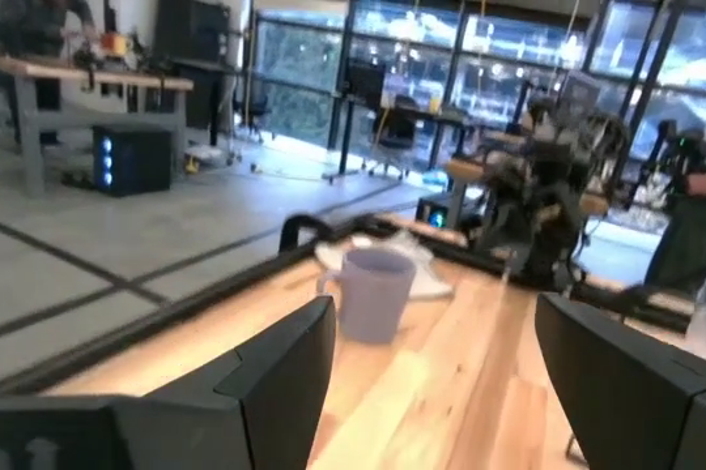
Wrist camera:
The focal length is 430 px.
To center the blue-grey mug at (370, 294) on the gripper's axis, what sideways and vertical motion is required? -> left 39 millimetres, down 166 millimetres
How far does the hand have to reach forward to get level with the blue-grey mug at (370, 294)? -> 331 millimetres
